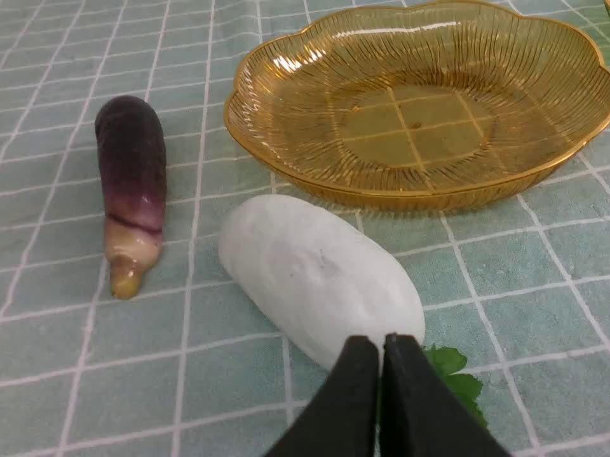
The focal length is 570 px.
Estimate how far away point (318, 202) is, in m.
0.345
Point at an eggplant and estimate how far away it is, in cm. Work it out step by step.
Location: (131, 185)
Edge pixels: (103, 199), (166, 194)
Span in the image = sqrt((166 - 103)^2 + (199 - 194)^2) = 63 px
Physical span ≈ 3.4 cm
Depth = focal length * physical span / span in the image = 570 * 3.4 / 63 = 30.8 cm
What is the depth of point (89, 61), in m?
0.511
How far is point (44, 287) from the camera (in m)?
0.309
